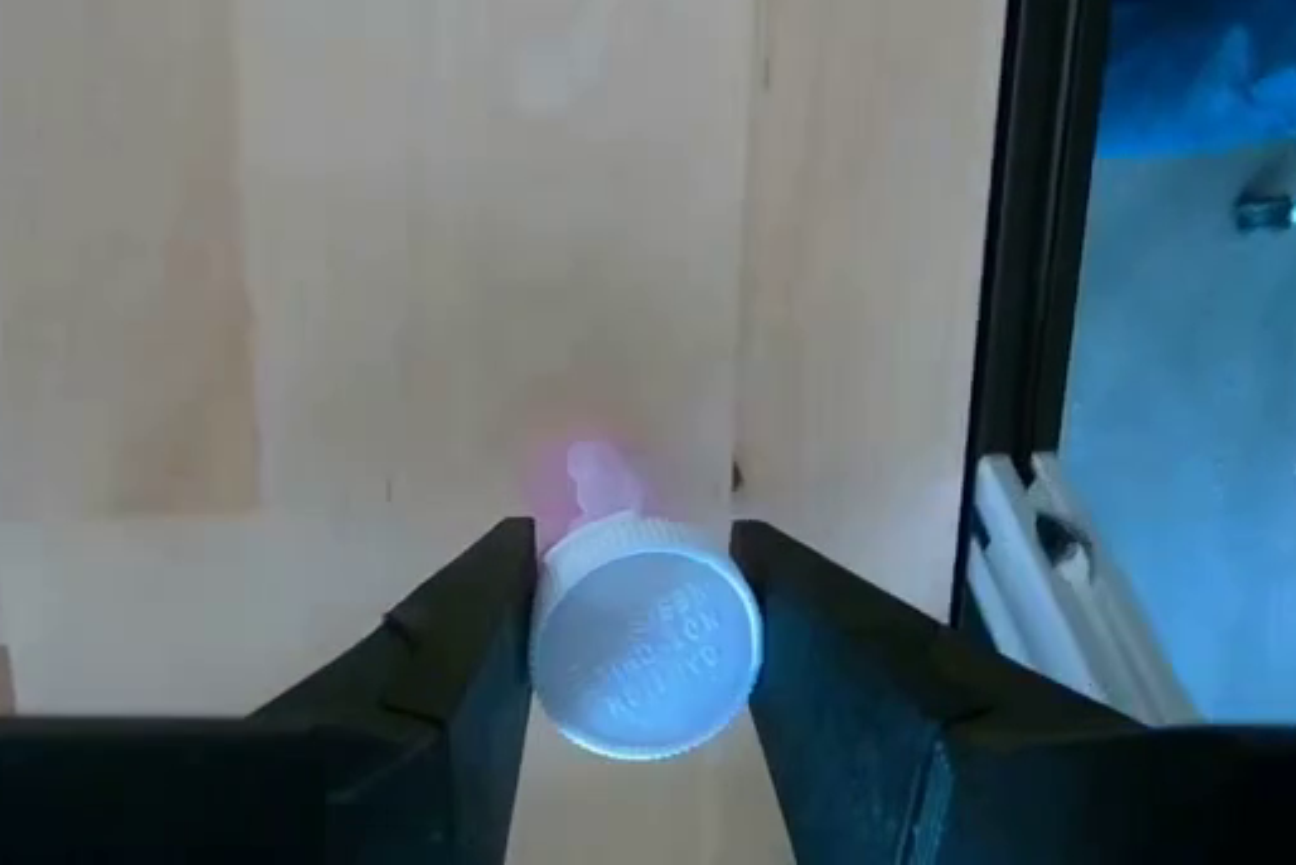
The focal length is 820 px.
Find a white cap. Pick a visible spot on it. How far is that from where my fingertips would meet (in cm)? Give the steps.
Where the fingertips would meet: at (647, 561), depth ≈ 11.0 cm
White cap: at (649, 624), depth ≈ 8.9 cm
Forward = object depth - fingertip depth = 8.9 - 11.0 = -2.1 cm
Right of the fingertips ≈ -0.2 cm
Down from the fingertips ≈ 0.3 cm
Distance = √(forward² + right² + down²) = √((-2.1)² + (-0.2)² + 0.3²) = 2.1 cm
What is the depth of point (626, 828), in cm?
18.1
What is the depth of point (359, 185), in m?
0.14
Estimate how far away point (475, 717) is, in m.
0.06
